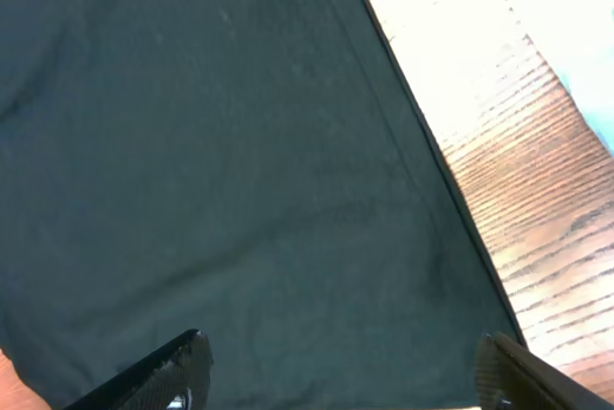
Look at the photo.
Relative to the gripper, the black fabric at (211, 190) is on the left.
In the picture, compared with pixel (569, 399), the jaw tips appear higher.
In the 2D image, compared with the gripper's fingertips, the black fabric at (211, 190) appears higher.
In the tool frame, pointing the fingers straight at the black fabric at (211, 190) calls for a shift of 0.099m left and 0.035m down.
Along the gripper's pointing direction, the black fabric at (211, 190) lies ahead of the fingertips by 0.198m.
